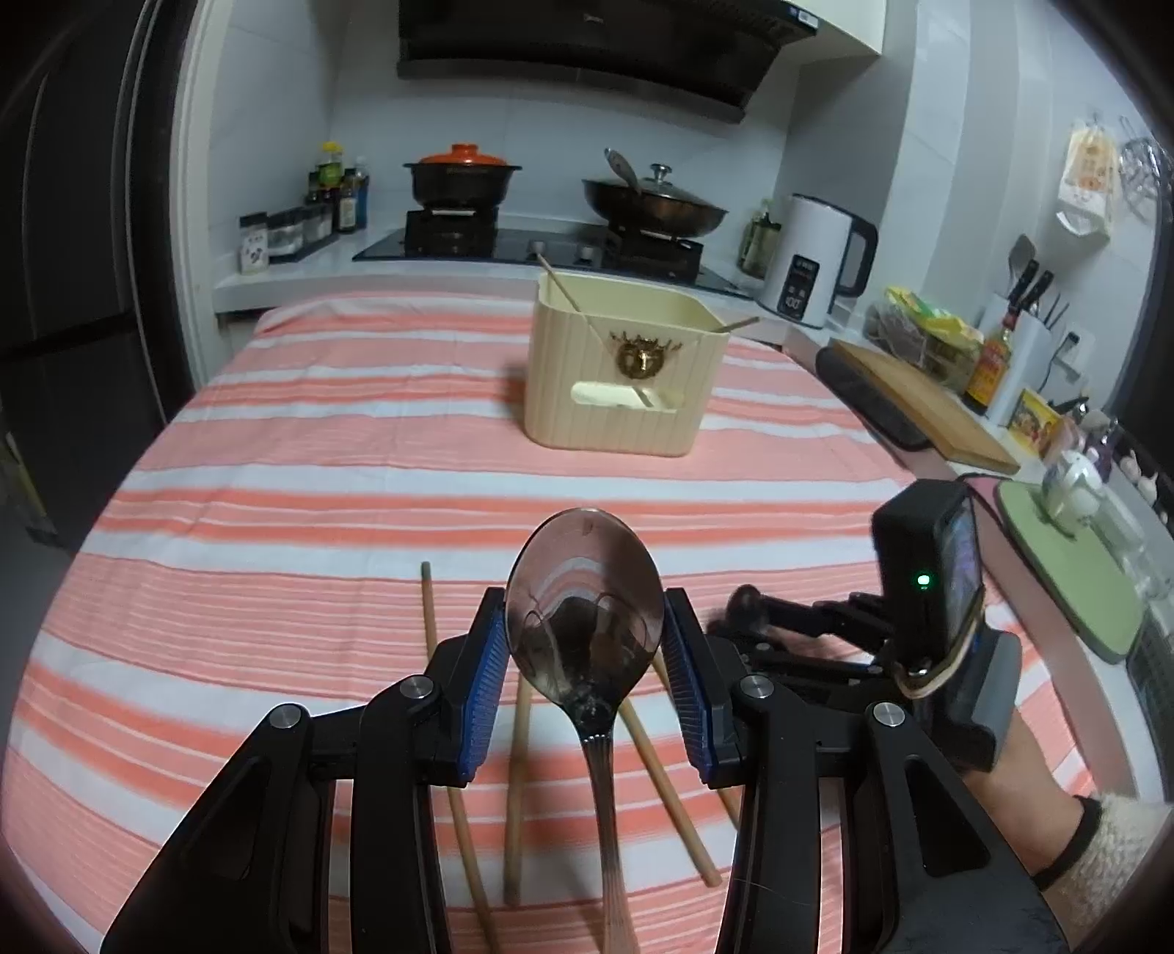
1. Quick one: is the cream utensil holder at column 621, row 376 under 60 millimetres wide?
No
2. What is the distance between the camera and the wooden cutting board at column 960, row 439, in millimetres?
Roughly 425 millimetres
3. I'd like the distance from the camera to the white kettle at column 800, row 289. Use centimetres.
Roughly 69.3 centimetres
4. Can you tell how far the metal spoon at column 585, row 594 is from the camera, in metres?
Roughly 0.110 metres
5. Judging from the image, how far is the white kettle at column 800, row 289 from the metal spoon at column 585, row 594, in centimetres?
Roughly 79.8 centimetres
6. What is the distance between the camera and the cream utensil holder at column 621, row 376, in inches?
Roughly 14.0 inches
